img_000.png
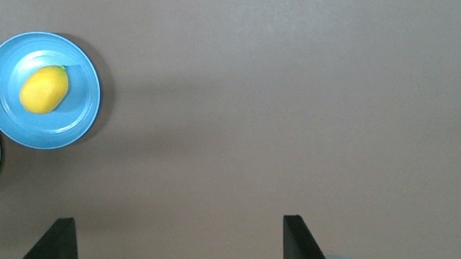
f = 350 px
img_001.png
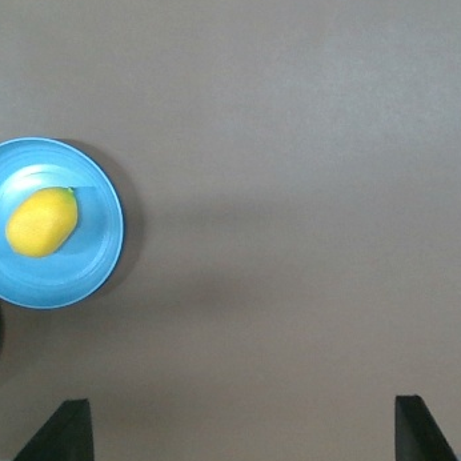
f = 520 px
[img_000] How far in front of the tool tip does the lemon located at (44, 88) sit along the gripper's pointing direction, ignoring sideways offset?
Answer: roughly 373 mm
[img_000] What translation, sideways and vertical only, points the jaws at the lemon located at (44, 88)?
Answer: left: 226 mm, then up: 24 mm
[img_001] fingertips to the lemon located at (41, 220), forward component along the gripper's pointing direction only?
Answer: roughly 376 mm
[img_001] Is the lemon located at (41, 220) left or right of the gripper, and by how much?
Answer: left: 233 mm
